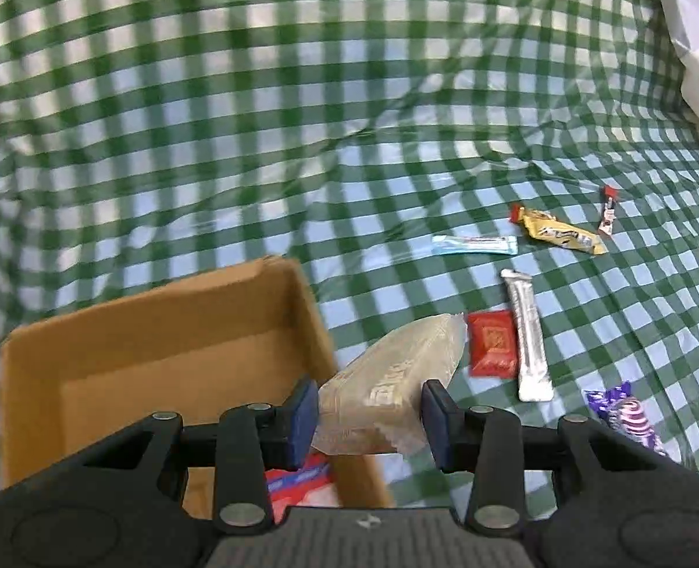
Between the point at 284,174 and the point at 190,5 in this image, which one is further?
the point at 284,174

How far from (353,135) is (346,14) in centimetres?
17.1

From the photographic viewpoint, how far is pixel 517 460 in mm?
75

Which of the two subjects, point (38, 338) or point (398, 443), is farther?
point (38, 338)

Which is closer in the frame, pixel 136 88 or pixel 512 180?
pixel 136 88

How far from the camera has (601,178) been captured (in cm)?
59.5

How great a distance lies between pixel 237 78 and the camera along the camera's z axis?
496 mm

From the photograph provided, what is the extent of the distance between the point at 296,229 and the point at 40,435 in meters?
0.368

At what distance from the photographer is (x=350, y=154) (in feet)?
1.887

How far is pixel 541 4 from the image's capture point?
1.709ft

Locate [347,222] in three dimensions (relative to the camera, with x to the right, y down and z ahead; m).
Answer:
(-0.003, -0.075, 0.531)

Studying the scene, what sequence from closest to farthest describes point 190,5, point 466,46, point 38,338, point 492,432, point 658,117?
point 492,432 < point 38,338 < point 190,5 < point 466,46 < point 658,117

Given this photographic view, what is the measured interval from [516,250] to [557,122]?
26.9cm

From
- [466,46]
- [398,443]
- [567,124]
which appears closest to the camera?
[398,443]

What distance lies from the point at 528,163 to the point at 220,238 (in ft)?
1.453

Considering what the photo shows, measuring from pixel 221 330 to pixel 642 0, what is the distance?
2.953 feet

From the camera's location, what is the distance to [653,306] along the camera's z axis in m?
0.459

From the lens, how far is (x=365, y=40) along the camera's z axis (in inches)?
19.90

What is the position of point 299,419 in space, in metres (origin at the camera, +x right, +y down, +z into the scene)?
(-0.013, 0.035, 0.107)

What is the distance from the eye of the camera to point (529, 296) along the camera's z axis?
46.3 centimetres

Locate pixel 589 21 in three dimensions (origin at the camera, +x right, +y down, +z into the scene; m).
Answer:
(0.403, -0.451, 0.556)

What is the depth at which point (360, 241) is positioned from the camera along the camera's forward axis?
514 millimetres

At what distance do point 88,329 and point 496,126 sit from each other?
1.997 feet
